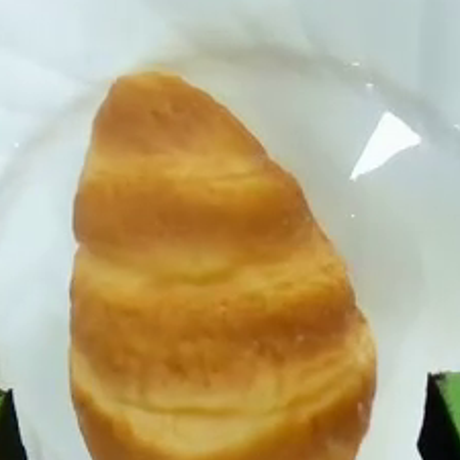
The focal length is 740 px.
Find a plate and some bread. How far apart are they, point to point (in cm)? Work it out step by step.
Plate: at (448, 111), depth ≈ 15.7 cm
Bread: at (219, 356), depth ≈ 14.0 cm
Gap in the image plane ≈ 7.3 cm
Depth gap = 15.7 - 14.0 = 1.7 cm
Total distance = sqrt(gap in the image plane^2 + depth gap^2) = sqrt(7.3^2 + 1.7^2) = 7.5 cm
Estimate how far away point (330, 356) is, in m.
0.15
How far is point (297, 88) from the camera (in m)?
0.16
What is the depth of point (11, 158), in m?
0.17
